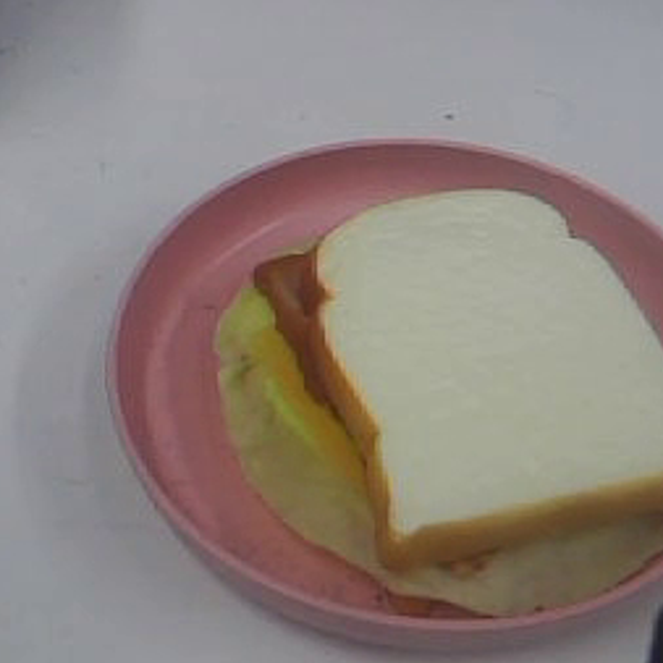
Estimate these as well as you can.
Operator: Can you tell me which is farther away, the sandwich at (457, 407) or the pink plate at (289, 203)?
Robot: the pink plate
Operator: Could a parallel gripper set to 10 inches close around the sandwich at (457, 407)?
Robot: yes
